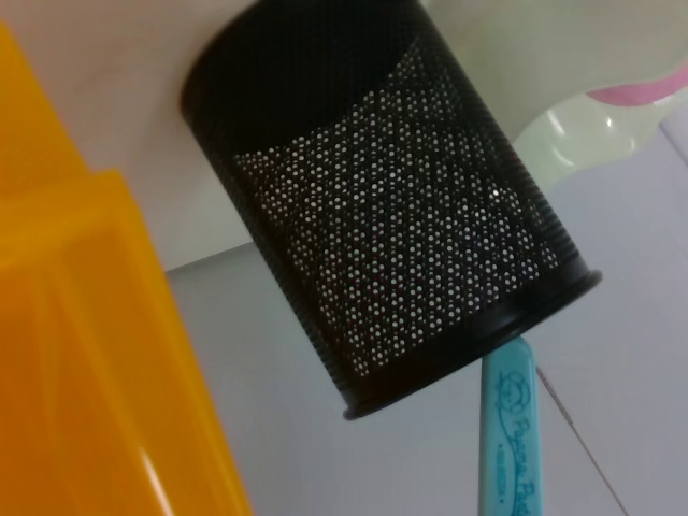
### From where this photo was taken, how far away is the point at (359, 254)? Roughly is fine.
Approximately 17 cm.

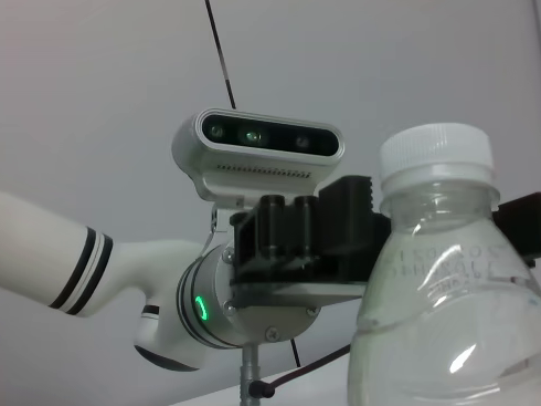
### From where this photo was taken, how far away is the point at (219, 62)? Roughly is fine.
Approximately 76 cm.

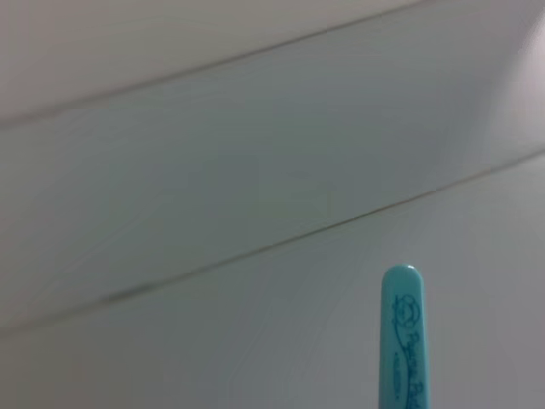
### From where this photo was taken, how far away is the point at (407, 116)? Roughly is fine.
Approximately 69 cm.

